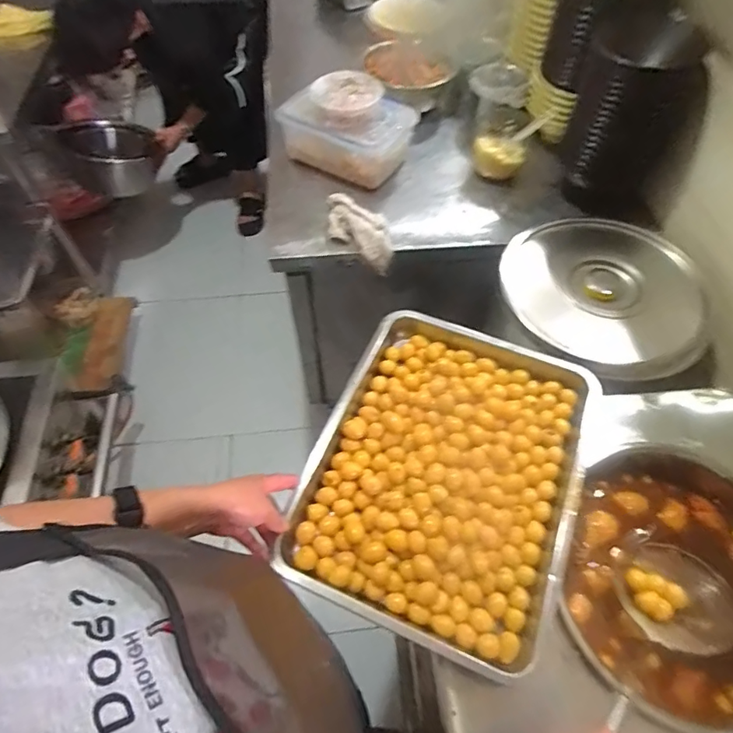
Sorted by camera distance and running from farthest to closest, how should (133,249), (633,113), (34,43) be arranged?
(133,249) → (34,43) → (633,113)

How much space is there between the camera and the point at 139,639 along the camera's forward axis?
0.820 feet

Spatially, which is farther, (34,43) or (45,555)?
(34,43)

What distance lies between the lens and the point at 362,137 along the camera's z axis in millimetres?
994

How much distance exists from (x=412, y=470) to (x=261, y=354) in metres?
1.562

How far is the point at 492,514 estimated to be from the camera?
0.653 meters

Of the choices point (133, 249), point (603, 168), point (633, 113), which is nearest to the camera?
point (633, 113)

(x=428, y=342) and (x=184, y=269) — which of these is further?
(x=184, y=269)

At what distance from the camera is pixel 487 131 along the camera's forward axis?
109.7 centimetres

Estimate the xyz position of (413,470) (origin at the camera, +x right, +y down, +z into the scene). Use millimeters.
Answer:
(64, 141, 675)

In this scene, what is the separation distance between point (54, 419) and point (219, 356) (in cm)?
81.7

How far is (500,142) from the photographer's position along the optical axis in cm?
106.5

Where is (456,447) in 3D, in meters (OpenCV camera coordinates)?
(0.126, 0.113, 0.698)

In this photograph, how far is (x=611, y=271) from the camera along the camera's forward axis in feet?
2.810

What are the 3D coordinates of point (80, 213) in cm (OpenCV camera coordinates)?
(-110.6, -59.1, 192.3)

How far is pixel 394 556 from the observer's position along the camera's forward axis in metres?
0.627

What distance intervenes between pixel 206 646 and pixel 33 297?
174.4 cm

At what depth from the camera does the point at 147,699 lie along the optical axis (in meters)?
0.234

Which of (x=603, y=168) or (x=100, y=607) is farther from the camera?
(x=603, y=168)

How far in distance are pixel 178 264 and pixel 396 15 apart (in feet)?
4.280

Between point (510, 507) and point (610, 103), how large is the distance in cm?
76.2

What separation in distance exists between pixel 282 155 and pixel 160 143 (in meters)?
0.916

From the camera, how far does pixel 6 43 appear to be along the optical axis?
1493mm
